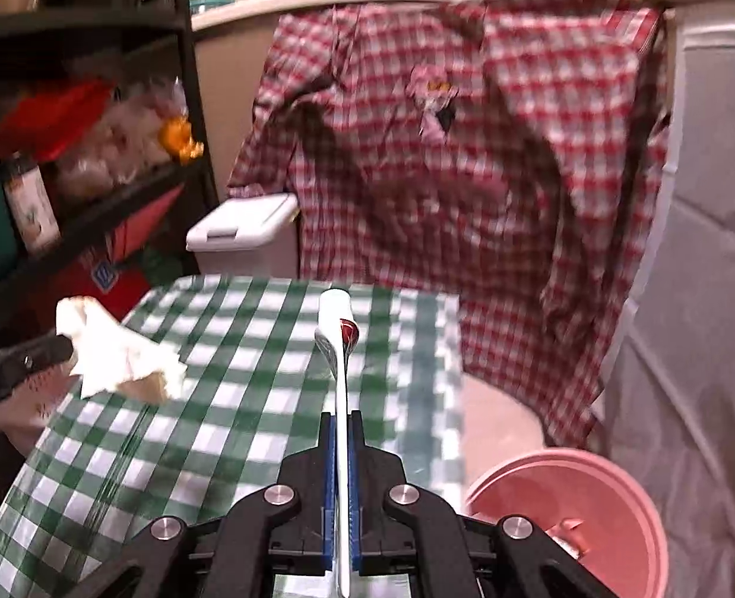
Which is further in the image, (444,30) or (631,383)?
(444,30)

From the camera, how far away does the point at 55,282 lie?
0.444 metres

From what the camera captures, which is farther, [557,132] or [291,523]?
[557,132]

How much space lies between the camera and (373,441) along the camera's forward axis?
31.4 cm

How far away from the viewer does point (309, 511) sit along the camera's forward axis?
0.237 feet

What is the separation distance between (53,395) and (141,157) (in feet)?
1.795

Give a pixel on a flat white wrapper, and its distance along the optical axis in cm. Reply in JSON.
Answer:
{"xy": [338, 333], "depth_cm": 13.0}

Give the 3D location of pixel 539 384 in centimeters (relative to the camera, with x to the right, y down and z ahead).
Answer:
(35.6, 16.7, 67.7)

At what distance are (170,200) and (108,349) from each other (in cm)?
68.6

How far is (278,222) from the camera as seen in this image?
0.699 m

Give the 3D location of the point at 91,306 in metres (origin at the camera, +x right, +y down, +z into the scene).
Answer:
(-0.170, 0.000, 0.180)

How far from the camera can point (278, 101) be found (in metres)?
0.655

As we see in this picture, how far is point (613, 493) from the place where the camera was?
0.291m

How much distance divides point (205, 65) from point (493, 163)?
67.2 centimetres

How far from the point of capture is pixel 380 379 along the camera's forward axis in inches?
14.82

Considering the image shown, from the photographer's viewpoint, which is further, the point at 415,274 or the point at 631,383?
the point at 415,274

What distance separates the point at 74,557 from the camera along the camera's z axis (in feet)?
0.585

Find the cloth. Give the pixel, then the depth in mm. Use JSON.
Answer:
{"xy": [233, 362], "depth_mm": 401}

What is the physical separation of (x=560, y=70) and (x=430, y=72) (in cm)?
25.0

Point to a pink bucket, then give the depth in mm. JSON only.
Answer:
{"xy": [577, 517], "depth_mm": 334}
